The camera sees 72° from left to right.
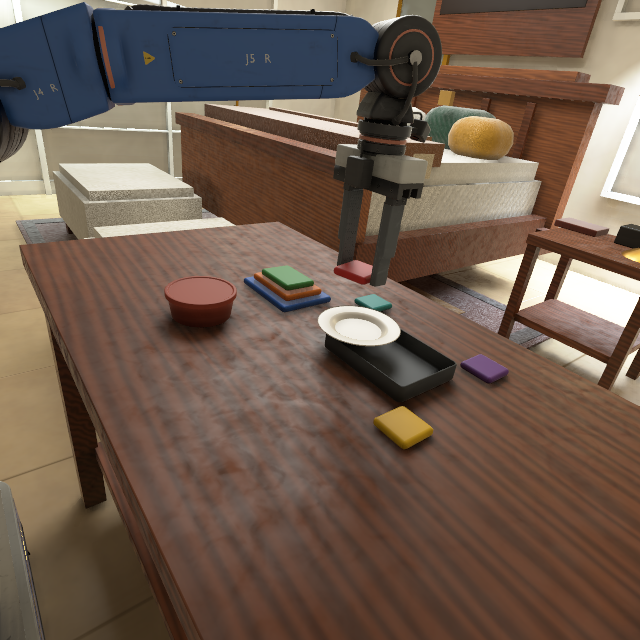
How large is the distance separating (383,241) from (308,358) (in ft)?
0.753

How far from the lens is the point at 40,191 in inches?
167.86

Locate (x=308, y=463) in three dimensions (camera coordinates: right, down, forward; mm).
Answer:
(-13, 167, 516)

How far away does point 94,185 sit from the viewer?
270.4cm

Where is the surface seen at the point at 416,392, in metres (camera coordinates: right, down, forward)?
(0.142, 0.106, 0.649)

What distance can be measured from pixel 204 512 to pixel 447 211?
249.0cm

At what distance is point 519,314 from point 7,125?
237.2 cm

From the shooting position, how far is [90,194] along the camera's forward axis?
258.8cm

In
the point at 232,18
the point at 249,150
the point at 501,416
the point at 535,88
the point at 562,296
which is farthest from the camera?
the point at 562,296

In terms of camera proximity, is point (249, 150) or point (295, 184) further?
point (249, 150)

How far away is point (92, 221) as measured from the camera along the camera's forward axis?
2619mm

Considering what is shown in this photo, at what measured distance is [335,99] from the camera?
585.0 centimetres

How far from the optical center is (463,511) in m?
0.479

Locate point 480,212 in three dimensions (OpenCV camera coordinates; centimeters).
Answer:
(102.9, -68.9, 283.7)

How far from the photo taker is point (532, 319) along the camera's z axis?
2325mm

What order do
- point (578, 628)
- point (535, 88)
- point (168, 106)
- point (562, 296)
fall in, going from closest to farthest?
1. point (578, 628)
2. point (535, 88)
3. point (562, 296)
4. point (168, 106)

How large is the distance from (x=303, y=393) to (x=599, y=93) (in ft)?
10.116

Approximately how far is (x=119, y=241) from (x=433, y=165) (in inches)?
71.59

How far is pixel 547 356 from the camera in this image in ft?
8.159

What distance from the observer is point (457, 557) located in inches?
16.91

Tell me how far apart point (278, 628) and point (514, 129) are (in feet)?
11.792

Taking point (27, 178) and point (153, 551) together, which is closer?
point (153, 551)

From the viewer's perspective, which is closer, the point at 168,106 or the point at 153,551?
the point at 153,551
